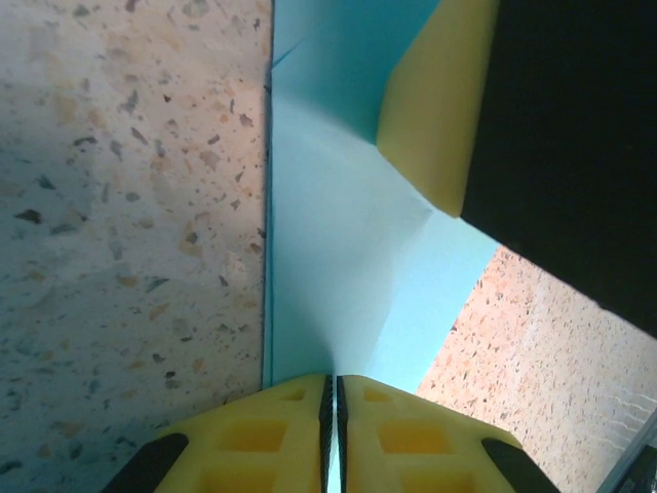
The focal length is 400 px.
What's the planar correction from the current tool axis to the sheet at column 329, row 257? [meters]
Left 0.001 m, up 0.029 m.
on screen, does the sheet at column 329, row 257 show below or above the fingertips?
Above.
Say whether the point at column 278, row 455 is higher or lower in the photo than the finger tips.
Lower.
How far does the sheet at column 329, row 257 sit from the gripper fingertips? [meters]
0.032 m.
